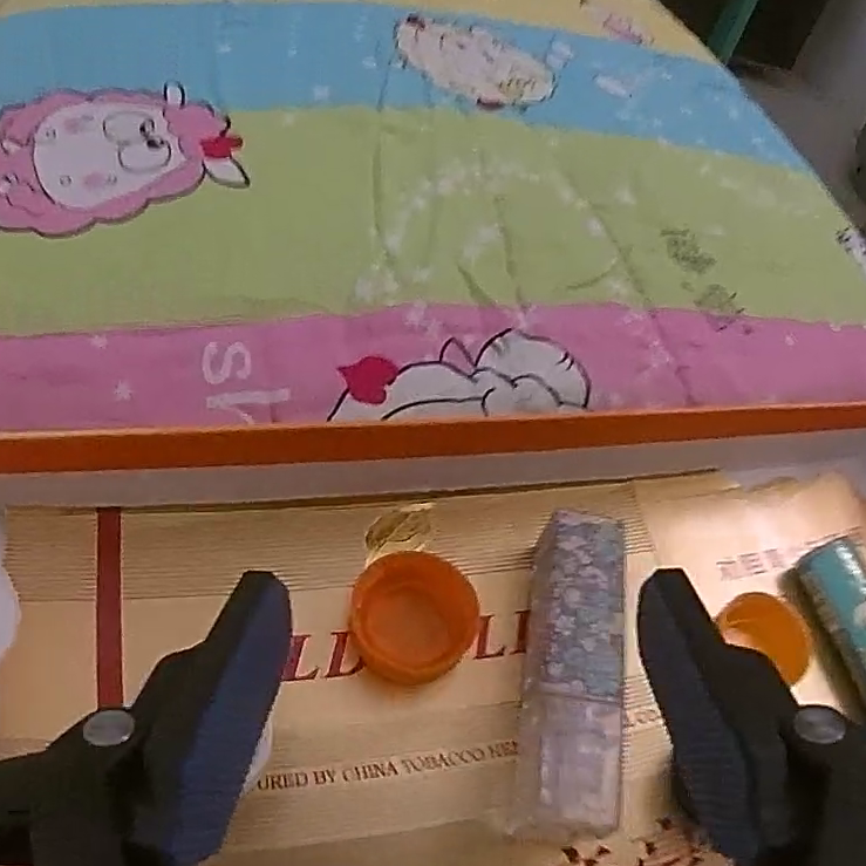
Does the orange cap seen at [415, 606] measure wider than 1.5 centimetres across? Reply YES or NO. YES
